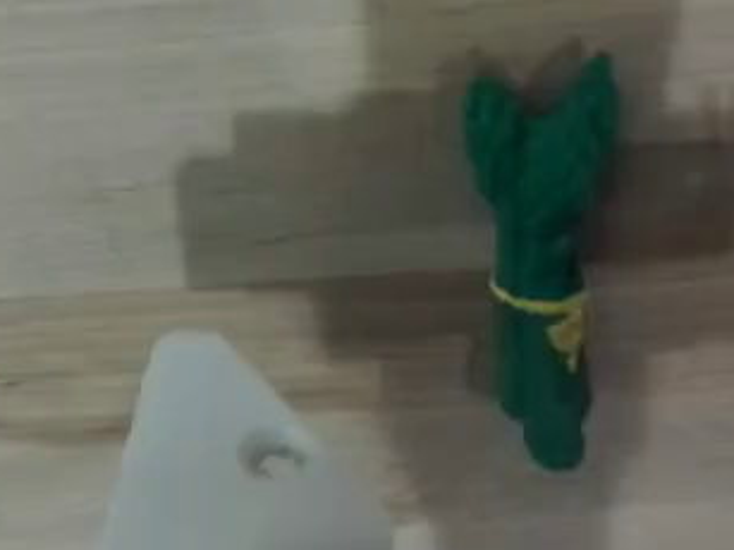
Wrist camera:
Let me check the distance from the vegetable located at (x=541, y=259) to the point at (x=723, y=491).
11.9 cm.

From where the camera is, is the point at (x=723, y=491) the more distant one compared to the point at (x=77, y=84)?
Yes.

How far away does the vegetable located at (x=541, y=259) sit from the point where this was shot?
19.1 cm.

